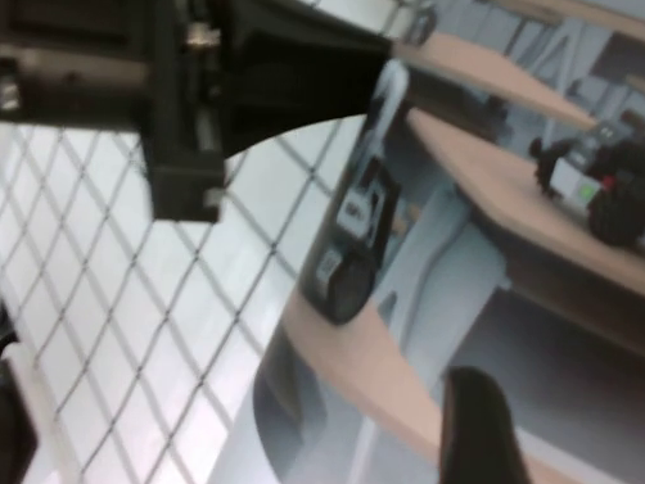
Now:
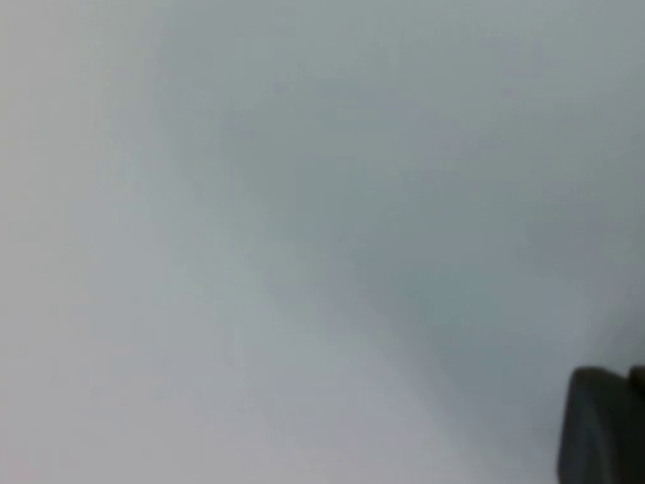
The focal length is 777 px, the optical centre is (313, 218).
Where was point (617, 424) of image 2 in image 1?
on the gripper
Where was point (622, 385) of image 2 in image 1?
on the gripper
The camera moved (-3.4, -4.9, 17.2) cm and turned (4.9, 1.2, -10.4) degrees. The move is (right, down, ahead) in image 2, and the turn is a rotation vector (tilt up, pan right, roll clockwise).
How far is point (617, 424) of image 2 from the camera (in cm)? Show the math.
Same point in image 1: it moves with the camera, so can't triangulate
Estimated depth ≈ 9.7 cm
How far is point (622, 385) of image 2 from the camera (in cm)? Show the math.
Same point in image 1: it moves with the camera, so can't triangulate
Estimated depth ≈ 10.9 cm
